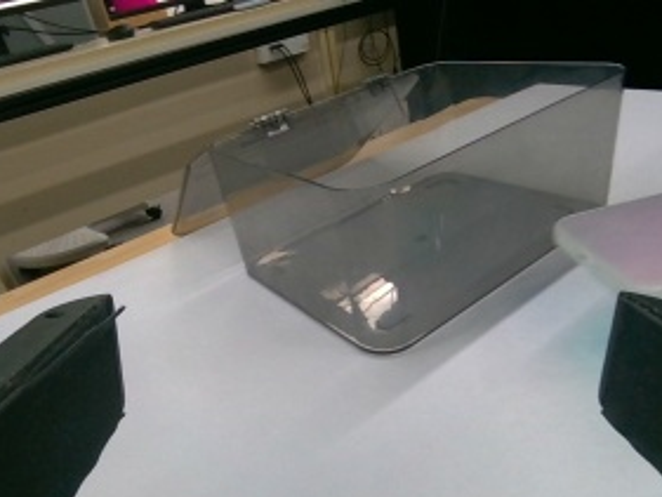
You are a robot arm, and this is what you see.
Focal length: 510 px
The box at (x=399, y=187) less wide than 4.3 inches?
No.
